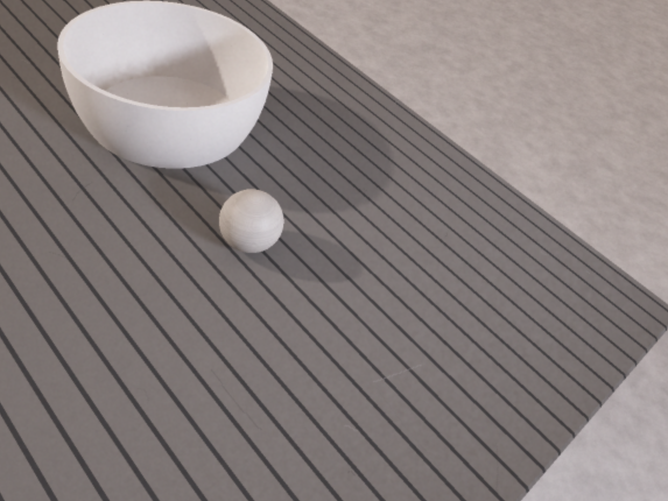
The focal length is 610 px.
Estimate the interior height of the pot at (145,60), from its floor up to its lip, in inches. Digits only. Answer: 2.2
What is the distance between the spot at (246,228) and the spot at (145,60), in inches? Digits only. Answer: 8.4
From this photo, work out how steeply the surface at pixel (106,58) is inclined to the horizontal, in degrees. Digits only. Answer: 74
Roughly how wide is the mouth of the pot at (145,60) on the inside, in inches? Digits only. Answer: 5.3
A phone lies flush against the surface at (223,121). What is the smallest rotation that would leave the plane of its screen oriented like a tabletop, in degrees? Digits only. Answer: 86
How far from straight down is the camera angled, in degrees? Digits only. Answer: 44
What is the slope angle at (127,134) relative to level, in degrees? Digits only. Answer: 79
